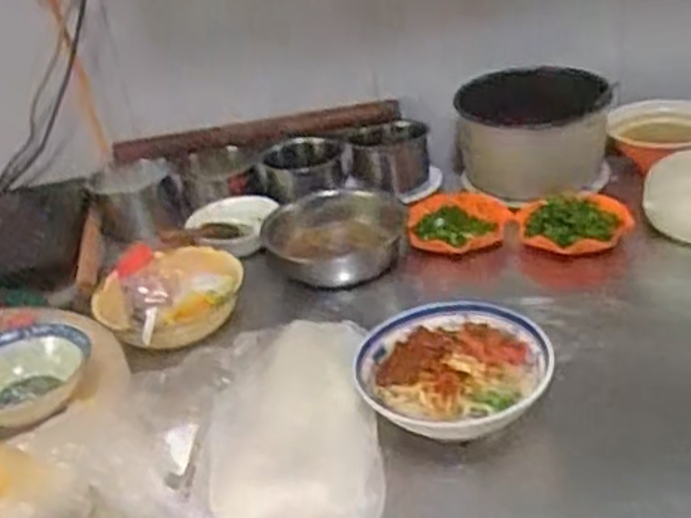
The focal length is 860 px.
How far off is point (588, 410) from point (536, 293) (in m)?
0.181

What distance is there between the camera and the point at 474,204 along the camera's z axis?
1.296 meters

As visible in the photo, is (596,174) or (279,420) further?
(596,174)

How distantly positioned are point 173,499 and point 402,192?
62.3 centimetres

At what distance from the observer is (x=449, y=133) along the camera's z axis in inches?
52.52

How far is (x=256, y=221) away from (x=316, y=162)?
13.5cm

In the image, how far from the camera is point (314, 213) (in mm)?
1342

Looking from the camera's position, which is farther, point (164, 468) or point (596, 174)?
point (596, 174)

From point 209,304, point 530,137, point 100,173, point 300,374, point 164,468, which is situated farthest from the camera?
point 100,173

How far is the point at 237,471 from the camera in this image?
826 millimetres

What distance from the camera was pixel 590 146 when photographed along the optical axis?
125.6 cm

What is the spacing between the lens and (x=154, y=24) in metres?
1.283

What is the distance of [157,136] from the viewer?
1.362m

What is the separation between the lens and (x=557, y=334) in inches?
41.01

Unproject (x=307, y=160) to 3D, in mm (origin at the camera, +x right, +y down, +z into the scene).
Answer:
(-60, -157, 1370)

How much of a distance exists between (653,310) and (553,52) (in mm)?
1122

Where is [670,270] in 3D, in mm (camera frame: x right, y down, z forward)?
(427, 15, 1123)

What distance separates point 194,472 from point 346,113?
735mm

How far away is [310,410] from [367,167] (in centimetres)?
52.7

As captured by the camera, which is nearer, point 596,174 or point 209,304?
point 209,304

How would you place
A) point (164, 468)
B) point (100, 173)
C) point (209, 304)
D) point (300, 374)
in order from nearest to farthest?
point (164, 468)
point (300, 374)
point (209, 304)
point (100, 173)

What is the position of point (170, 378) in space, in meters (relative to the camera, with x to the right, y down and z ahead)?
(-0.188, 0.129, 0.933)

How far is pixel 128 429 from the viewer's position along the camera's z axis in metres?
0.861
